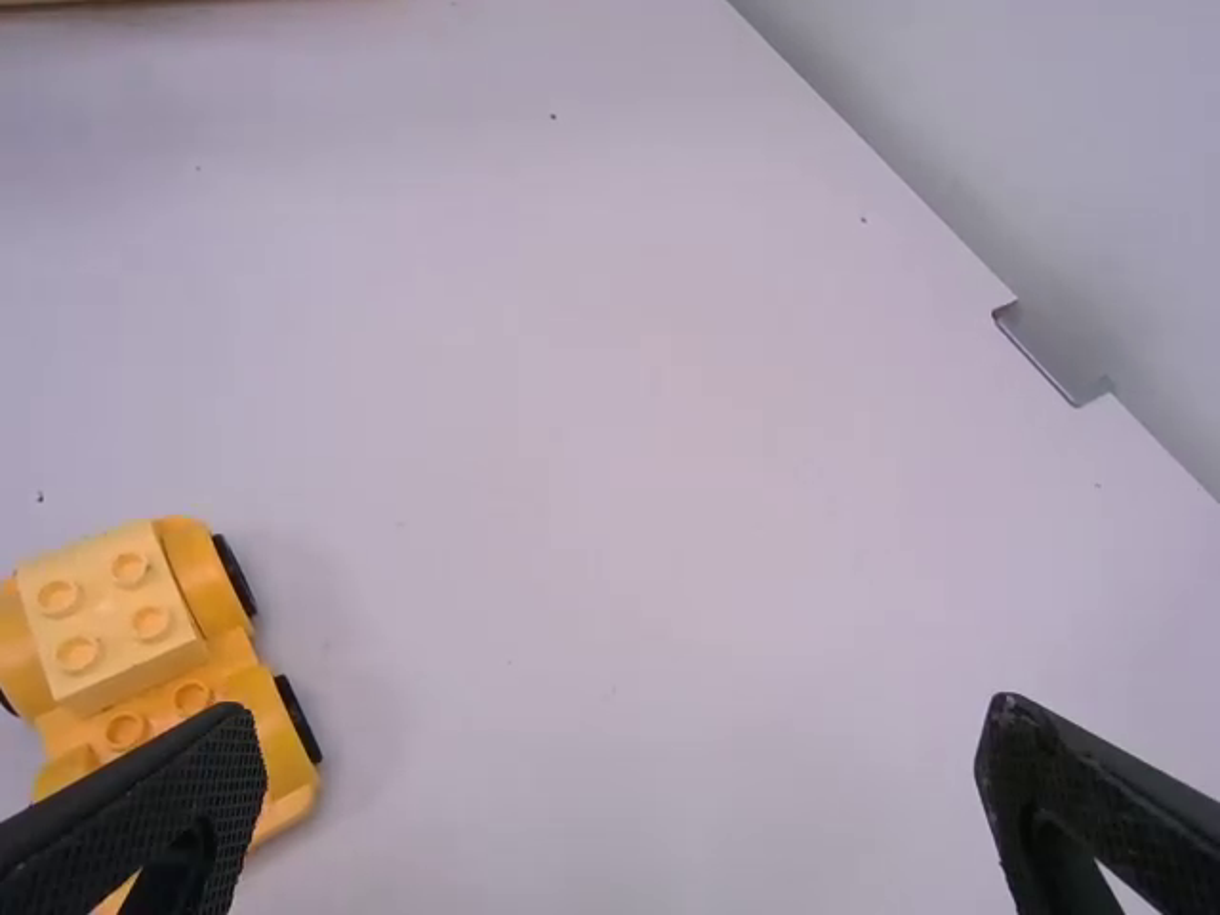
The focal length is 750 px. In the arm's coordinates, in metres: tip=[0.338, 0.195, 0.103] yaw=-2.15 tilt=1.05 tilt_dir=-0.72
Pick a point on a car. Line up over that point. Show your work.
Car: pixel (143, 658)
Spot straight below the gripper: (505, 855)
Gap right in the image ≈ -0.094 m
Gap up in the image ≈ 0.036 m
Image right, in the arm's axes = (cos(yaw), sin(yaw)) = (cos(-2.15), sin(-2.15)) = (-0.547, -0.837)
Image up, in the arm's axes = (-sin(yaw), cos(yaw)) = (0.837, -0.547)
Move = gap right × image right + gap up × image up = -0.094 × (-0.547, -0.837) + 0.036 × (0.837, -0.547) = (0.082, 0.059) m
New position = tip + move = (0.338, 0.195) + (0.082, 0.059) = (0.420, 0.254) m
Length of the move = √(0.082² + 0.059²) = 0.101 m
Lined up to begin with (within 0.02 m)? 0.101 ≥ 0.02, so no
